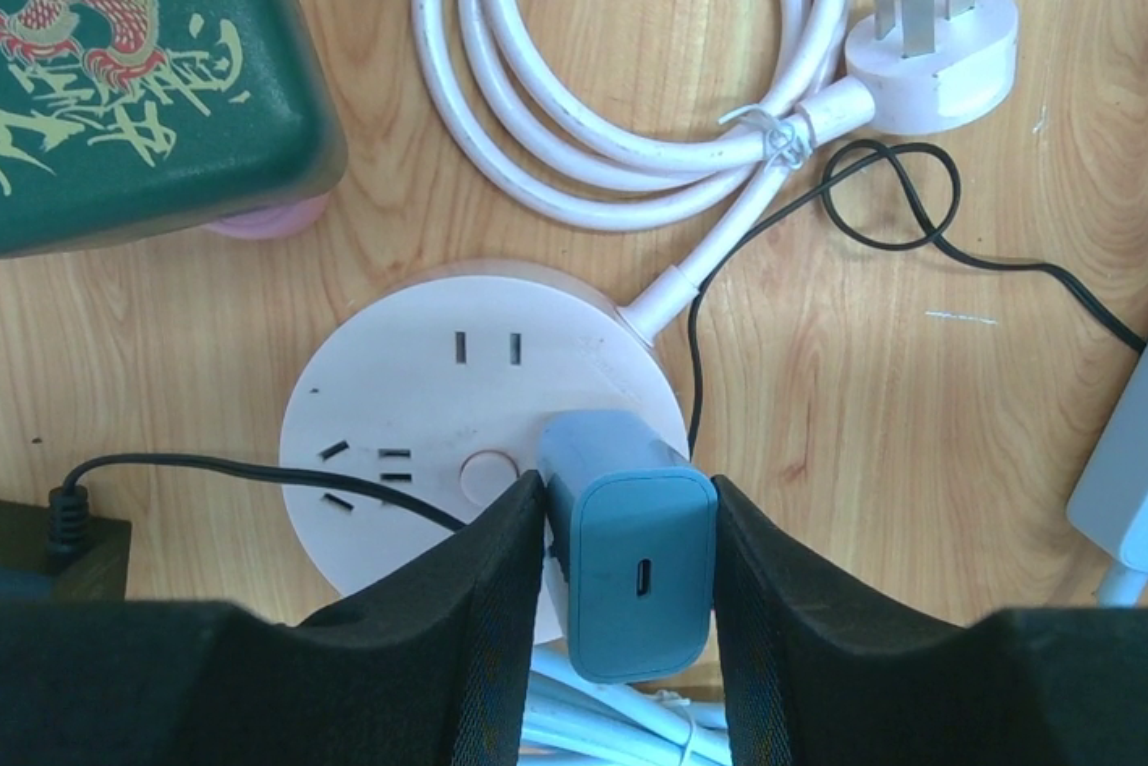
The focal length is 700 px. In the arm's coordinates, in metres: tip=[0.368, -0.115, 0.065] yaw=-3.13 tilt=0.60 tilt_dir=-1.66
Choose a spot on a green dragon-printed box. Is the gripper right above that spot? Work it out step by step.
Green dragon-printed box: at (136, 120)
Spot straight below the gripper: (629, 482)
Error right in the picture ≈ -0.066 m
Error up in the picture ≈ 0.068 m
Picture right, in the arm's axes = (cos(yaw), sin(yaw)) = (cos(-3.13), sin(-3.13)) = (-1.000, -0.012)
Picture up, in the arm's axes = (-sin(yaw), cos(yaw)) = (0.012, -1.000)
Move = error right · picture right + error up · picture up = -0.066 · (-1.000, -0.012) + 0.068 · (0.012, -1.000) = (0.067, -0.067) m
New position = tip + move = (0.368, -0.115) + (0.067, -0.067) = (0.435, -0.182) m
Length of the move = √(0.067² + (-0.067)²) = 0.095 m
Lined up (within 0.02 m)? 0.095 ≥ 0.02, so no
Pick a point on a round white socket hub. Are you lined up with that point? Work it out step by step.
Round white socket hub: at (497, 344)
Spot straight below the gripper: (629, 482)
Error right in the picture ≈ -0.030 m
Error up in the picture ≈ 0.025 m
Picture right, in the arm's axes = (cos(yaw), sin(yaw)) = (cos(-3.13), sin(-3.13)) = (-1.000, -0.012)
Picture up, in the arm's axes = (-sin(yaw), cos(yaw)) = (0.012, -1.000)
Move = error right · picture right + error up · picture up = -0.030 · (-1.000, -0.012) + 0.025 · (0.012, -1.000) = (0.030, -0.025) m
New position = tip + move = (0.368, -0.115) + (0.030, -0.025) = (0.398, -0.140) m
Length of the move = √(0.030² + (-0.025)²) = 0.039 m
Lined up (within 0.02 m)? 0.039 ≥ 0.02, so no
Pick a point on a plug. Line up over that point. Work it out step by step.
Plug: at (931, 47)
Spot straight below the gripper: (629, 482)
Error right in the picture ≈ 0.066 m
Error up in the picture ≈ 0.091 m
Picture right, in the arm's axes = (cos(yaw), sin(yaw)) = (cos(-3.13), sin(-3.13)) = (-1.000, -0.012)
Picture up, in the arm's axes = (-sin(yaw), cos(yaw)) = (0.012, -1.000)
Move = error right · picture right + error up · picture up = 0.066 · (-1.000, -0.012) + 0.091 · (0.012, -1.000) = (-0.065, -0.092) m
New position = tip + move = (0.368, -0.115) + (-0.065, -0.092) = (0.303, -0.207) m
Length of the move = √((-0.065)² + (-0.092)²) = 0.113 m
Already lined up (within 0.02 m)? 0.113 ≥ 0.02, so no
